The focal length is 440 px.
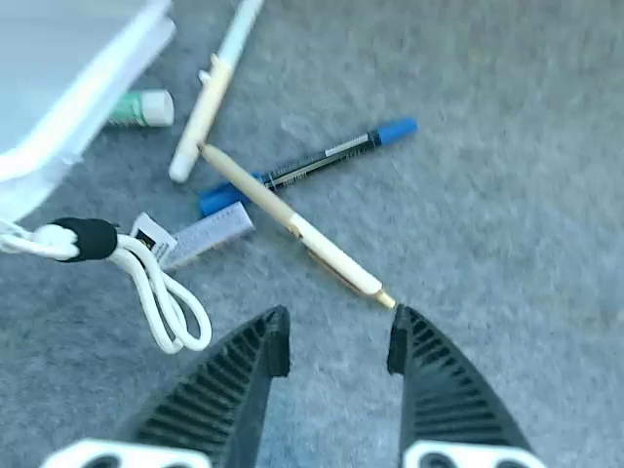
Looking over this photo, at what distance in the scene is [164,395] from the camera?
0.293ft

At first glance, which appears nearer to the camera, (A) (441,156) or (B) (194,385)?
(B) (194,385)

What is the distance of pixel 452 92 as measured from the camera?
0.284 metres

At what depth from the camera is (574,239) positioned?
0.886 ft

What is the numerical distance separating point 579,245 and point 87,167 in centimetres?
30.1

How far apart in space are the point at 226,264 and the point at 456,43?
0.207 meters

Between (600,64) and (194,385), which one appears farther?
(600,64)

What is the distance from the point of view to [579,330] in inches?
10.29

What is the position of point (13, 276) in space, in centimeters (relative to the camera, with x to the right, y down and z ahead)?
(-17.6, 2.4, 25.1)

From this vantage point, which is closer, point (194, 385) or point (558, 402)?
point (194, 385)

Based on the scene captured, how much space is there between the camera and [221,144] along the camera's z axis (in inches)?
10.65

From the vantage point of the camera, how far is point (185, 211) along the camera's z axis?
26.2cm

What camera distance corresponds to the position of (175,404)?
8.8 centimetres

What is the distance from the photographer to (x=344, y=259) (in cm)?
24.9

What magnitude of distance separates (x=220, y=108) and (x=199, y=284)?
0.359 feet

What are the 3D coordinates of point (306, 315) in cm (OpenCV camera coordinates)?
(-0.9, 4.7, 25.5)

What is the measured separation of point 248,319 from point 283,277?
0.031 metres

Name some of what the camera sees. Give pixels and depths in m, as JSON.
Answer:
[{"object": "white pen", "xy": [215, 89], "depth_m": 0.266}, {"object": "beige pen", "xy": [292, 224], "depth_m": 0.247}, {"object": "black toggle", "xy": [86, 237], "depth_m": 0.153}]
